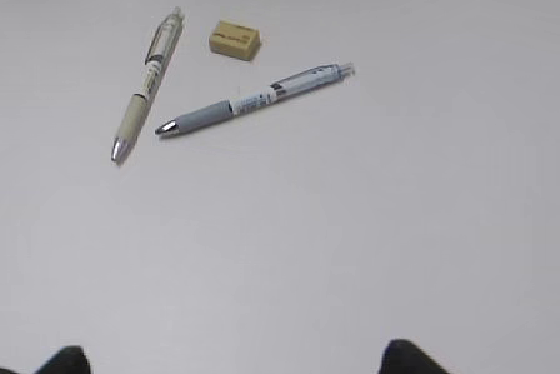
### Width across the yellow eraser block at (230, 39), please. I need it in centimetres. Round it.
2 cm.

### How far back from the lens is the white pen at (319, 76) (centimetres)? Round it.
42 cm.

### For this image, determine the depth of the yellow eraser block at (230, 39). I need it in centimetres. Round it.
44 cm.

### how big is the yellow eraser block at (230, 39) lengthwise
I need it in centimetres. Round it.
4 cm.

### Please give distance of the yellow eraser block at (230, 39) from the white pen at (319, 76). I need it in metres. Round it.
0.07 m.

